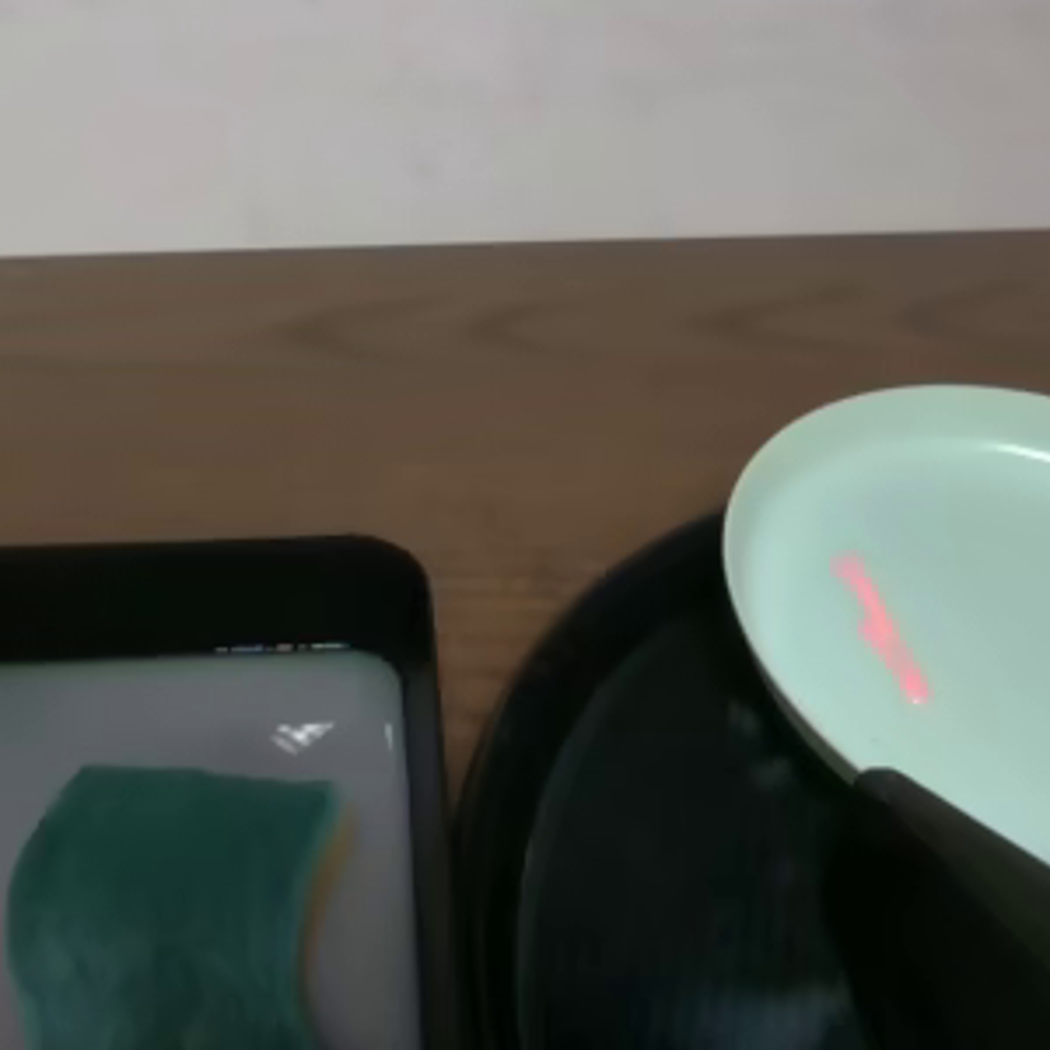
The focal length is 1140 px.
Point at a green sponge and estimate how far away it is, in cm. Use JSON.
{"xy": [176, 859], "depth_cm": 24.6}
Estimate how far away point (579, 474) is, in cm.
41.9
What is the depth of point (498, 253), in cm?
58.6
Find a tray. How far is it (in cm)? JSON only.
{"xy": [649, 806], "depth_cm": 28.8}
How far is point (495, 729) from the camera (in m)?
0.297
